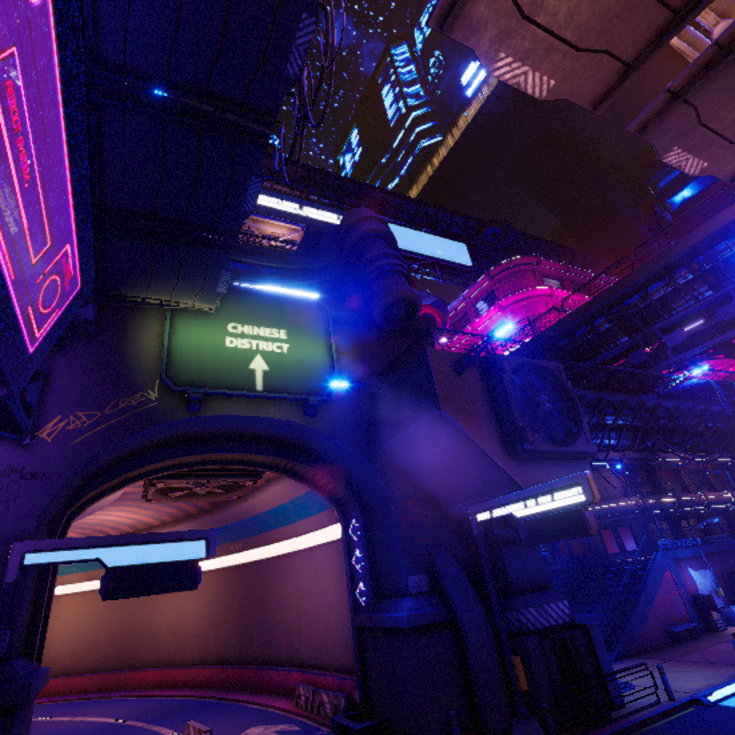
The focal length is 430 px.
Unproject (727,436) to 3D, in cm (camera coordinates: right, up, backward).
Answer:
(2451, -467, -3076)

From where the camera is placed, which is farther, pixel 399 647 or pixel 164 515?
pixel 164 515

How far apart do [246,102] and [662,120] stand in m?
9.09

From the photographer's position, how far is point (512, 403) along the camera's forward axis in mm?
17028

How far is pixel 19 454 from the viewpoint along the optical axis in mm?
13684

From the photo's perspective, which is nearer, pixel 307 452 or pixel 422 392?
pixel 422 392

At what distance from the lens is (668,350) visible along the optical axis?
2536 cm

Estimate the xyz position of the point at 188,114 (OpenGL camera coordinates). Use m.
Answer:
(-4.38, 6.20, -9.99)

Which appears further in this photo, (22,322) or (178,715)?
(178,715)

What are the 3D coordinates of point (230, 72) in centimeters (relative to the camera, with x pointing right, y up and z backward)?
(-315, 673, -934)

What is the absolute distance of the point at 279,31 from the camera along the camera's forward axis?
28.8 ft

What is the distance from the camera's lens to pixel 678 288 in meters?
25.3

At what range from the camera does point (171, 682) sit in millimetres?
32355

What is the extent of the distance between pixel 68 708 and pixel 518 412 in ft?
124

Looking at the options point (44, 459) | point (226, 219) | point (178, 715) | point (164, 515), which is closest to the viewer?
point (226, 219)

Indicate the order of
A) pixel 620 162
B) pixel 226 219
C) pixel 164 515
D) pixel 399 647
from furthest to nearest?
pixel 620 162 > pixel 164 515 > pixel 399 647 > pixel 226 219

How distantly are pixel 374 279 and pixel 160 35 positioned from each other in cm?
1488

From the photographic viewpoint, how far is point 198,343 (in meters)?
17.7

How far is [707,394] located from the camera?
26266 mm

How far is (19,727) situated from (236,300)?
51.7 feet

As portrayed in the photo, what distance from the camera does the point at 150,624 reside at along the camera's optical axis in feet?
117

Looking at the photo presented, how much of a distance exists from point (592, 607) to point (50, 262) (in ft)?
115

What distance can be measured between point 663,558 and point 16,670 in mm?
34104
